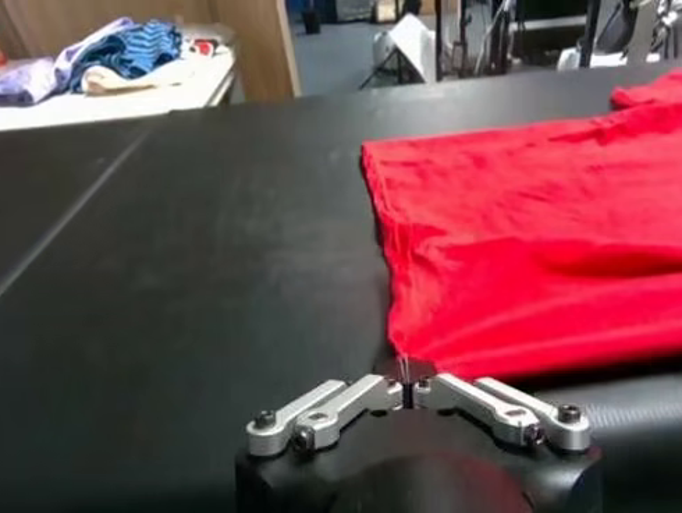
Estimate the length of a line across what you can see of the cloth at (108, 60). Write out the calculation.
Physical size: about 19.5 cm
Opposite edges: (71, 72), (179, 38)
Size in pixels = sqrt((179 - 71)^2 + (72 - 38)^2) = 113 px
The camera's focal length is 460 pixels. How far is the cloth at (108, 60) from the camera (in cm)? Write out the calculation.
Distance = focal length * physical size / size in pixels = 460 * 19.5 / 113 = 79.4 cm
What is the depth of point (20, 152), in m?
0.563
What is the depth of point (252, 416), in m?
0.223
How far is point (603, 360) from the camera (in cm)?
22.3
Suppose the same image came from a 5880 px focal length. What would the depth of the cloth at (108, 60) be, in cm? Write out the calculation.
Distance = focal length * physical size / size in pixels = 5880 * 19.5 / 113 = 1014.7 cm
